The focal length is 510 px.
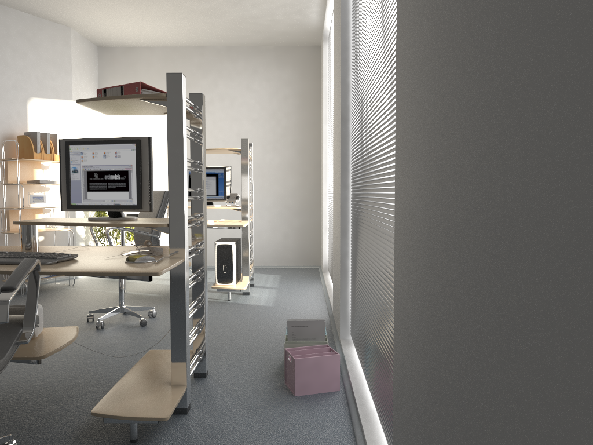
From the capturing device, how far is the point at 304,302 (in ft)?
15.9

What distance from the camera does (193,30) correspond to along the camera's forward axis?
20.4ft

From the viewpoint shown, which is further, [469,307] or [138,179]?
[138,179]

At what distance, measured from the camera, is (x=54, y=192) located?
5965mm

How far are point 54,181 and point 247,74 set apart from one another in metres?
2.84

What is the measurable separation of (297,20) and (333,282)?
331 centimetres

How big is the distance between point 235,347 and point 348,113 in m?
1.71

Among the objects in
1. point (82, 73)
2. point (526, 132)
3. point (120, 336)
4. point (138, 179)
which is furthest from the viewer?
point (82, 73)

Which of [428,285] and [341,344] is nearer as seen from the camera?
[428,285]

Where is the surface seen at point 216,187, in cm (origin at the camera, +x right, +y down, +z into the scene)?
(-84, -37, 536)

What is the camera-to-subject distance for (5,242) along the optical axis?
532 cm

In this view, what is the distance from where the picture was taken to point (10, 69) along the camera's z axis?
17.9 ft

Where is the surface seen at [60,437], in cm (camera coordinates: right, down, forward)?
(-99, 91, 216)

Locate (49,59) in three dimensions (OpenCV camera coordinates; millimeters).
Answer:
(-2820, -1855, 5864)

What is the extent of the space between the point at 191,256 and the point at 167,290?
9.84 ft

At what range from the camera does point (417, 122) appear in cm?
112

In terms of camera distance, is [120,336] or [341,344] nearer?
[341,344]

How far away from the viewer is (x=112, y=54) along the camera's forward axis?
6902 millimetres

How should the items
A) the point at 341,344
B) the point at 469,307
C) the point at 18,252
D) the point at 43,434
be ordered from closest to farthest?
1. the point at 469,307
2. the point at 43,434
3. the point at 18,252
4. the point at 341,344

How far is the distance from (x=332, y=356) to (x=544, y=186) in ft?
7.33

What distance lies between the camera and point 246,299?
4.95 meters

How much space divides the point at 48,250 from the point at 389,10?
2042 millimetres

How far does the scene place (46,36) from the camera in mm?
5823
